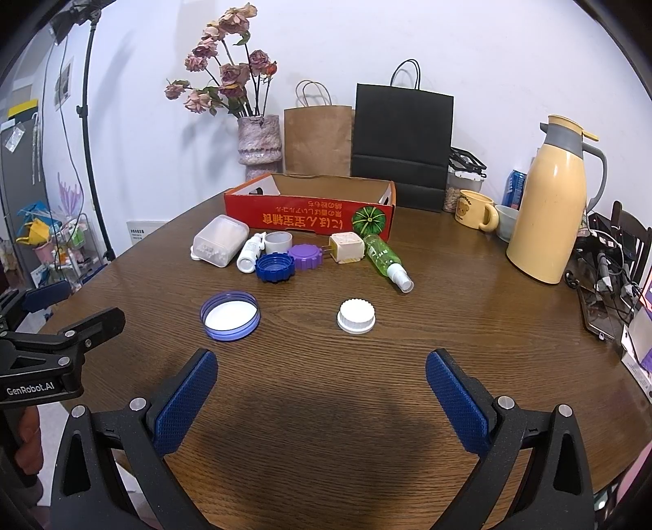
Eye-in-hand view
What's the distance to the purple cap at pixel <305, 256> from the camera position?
34.9 cm, roughly.
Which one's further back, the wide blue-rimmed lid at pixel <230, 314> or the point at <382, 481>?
The wide blue-rimmed lid at pixel <230, 314>.
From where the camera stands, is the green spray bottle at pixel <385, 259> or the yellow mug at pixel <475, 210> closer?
The green spray bottle, I think.
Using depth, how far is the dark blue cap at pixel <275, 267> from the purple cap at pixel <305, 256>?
approx 4.5 cm
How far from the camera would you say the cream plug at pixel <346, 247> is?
35.5 cm, roughly.
